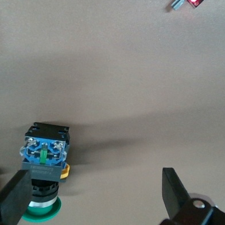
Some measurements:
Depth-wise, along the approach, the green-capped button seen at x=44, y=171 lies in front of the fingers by 0.7 inches.
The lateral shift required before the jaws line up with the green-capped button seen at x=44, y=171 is 1.8 inches left.
